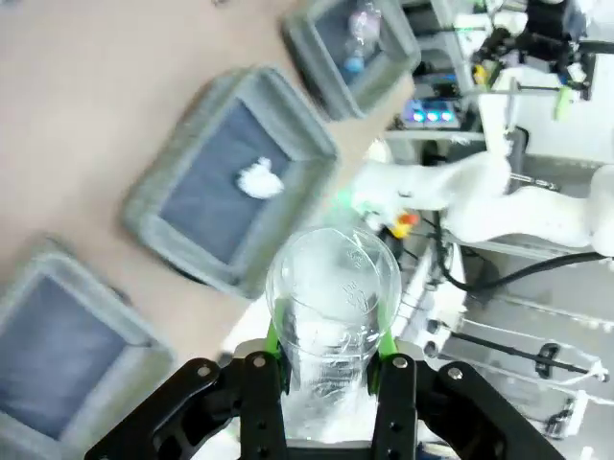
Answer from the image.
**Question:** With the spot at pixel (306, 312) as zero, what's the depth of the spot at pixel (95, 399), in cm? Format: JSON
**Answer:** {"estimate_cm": 24.6}

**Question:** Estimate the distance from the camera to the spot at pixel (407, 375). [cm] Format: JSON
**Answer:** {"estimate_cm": 10.3}

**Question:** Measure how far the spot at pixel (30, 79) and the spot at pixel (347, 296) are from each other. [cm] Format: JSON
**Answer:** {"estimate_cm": 44.5}

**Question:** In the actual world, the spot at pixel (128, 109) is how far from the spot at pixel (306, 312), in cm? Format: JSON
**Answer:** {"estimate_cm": 42.9}

